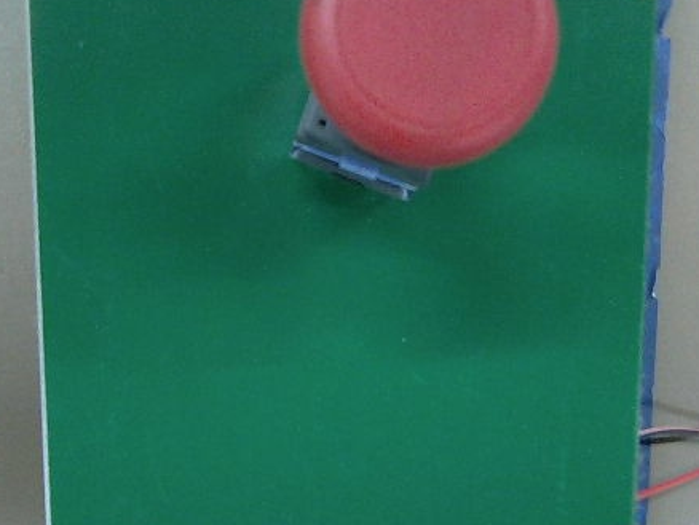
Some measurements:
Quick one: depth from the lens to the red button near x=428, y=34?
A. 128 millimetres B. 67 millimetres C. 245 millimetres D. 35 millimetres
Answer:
A
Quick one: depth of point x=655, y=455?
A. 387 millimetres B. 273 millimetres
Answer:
B
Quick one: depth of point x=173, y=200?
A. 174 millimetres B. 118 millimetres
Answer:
A
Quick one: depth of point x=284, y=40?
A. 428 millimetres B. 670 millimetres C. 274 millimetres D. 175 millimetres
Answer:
D
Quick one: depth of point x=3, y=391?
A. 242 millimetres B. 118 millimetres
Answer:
A
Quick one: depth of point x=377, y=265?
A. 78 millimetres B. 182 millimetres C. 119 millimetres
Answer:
B
